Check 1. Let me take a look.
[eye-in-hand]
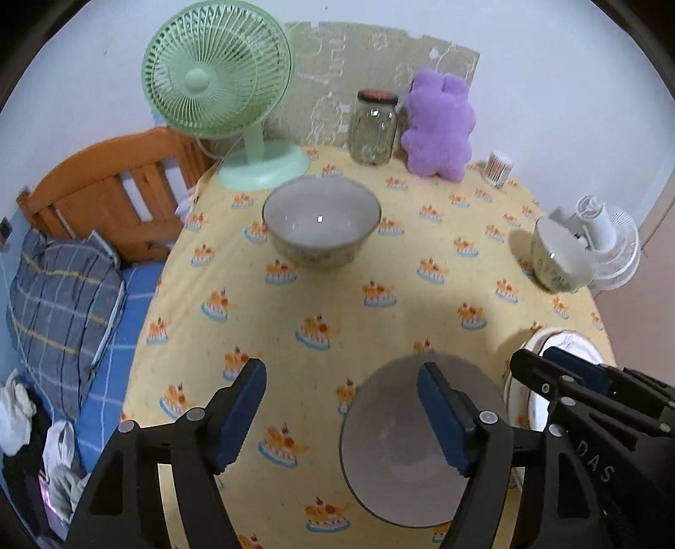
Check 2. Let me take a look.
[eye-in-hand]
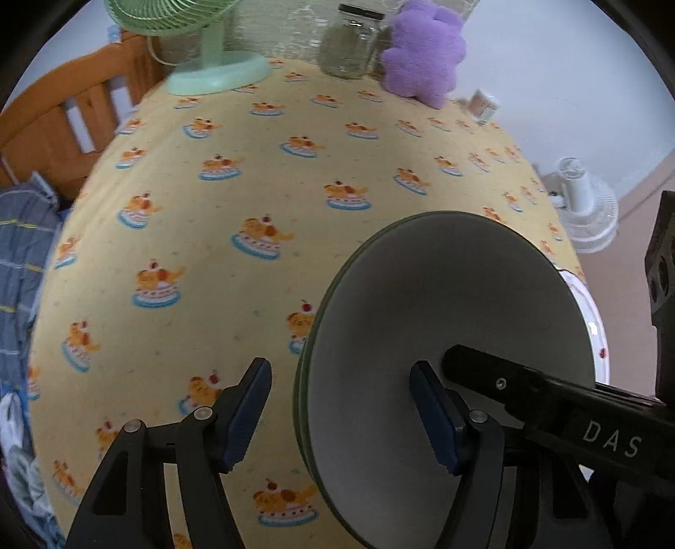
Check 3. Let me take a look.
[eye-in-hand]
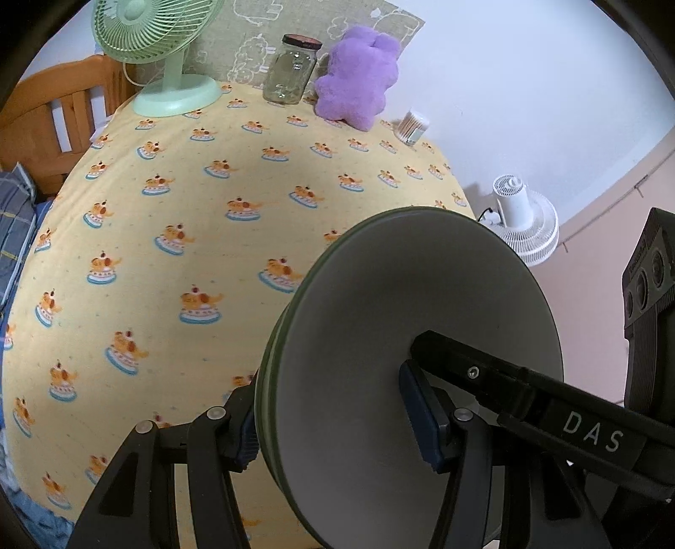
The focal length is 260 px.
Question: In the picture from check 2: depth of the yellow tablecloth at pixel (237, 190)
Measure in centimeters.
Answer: 18.6

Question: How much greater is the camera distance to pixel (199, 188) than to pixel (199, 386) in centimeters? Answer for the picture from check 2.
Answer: 4.8

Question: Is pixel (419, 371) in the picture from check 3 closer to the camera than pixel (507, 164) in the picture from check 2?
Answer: yes

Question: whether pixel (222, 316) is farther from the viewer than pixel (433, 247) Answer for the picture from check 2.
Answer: yes

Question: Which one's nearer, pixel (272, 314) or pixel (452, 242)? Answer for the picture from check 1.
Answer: pixel (272, 314)

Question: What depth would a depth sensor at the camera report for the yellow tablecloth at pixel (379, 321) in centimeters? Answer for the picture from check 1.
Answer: 27.0

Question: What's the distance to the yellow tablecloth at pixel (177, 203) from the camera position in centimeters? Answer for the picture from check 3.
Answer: 22.9

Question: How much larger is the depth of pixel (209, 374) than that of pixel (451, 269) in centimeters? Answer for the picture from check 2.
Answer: 2.8

